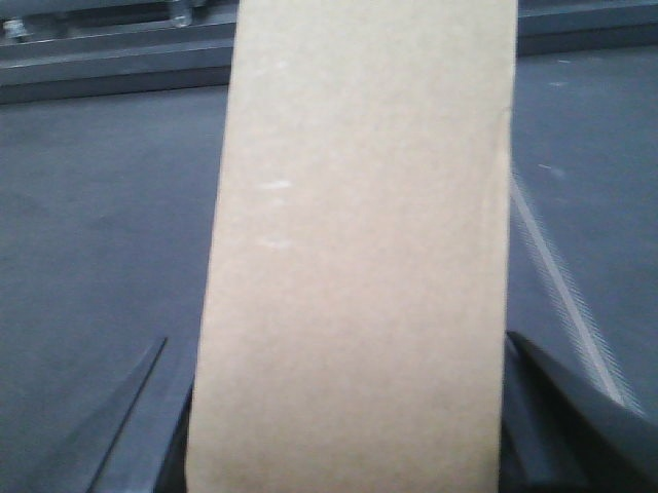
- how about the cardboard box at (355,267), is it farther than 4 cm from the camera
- yes
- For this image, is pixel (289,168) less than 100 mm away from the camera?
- yes
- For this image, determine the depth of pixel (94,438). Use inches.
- 3 in
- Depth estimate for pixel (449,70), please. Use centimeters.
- 9 cm
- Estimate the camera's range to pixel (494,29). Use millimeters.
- 87 mm
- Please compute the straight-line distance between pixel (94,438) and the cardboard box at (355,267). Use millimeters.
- 47 mm
